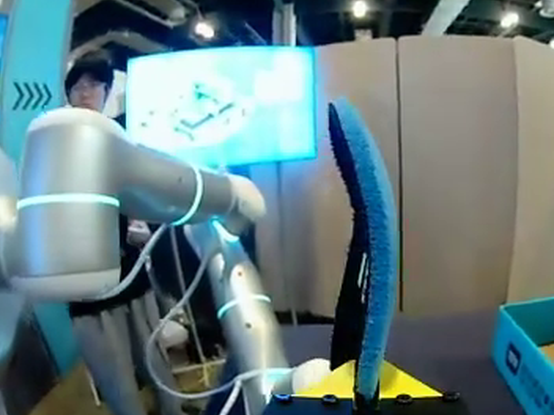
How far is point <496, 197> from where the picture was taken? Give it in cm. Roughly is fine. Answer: 151 cm
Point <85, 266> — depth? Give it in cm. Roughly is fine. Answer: 28 cm
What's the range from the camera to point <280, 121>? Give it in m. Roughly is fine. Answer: 1.78 m
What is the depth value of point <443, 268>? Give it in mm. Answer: 1749 mm
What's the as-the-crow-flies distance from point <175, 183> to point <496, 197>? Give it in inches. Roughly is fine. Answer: 67 in
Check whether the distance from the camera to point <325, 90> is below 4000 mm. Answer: yep
